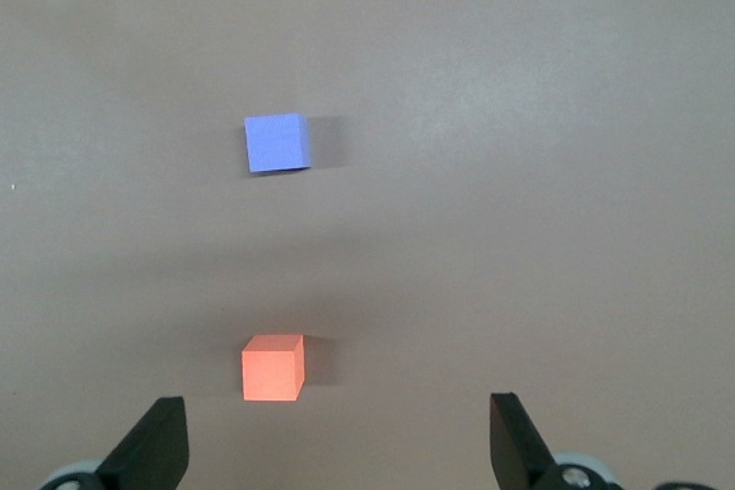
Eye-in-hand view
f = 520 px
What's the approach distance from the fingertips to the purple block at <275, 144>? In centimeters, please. 41.4 centimeters
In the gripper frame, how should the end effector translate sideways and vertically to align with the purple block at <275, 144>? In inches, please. 3.6 inches left / 3.5 inches up
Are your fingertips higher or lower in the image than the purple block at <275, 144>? lower
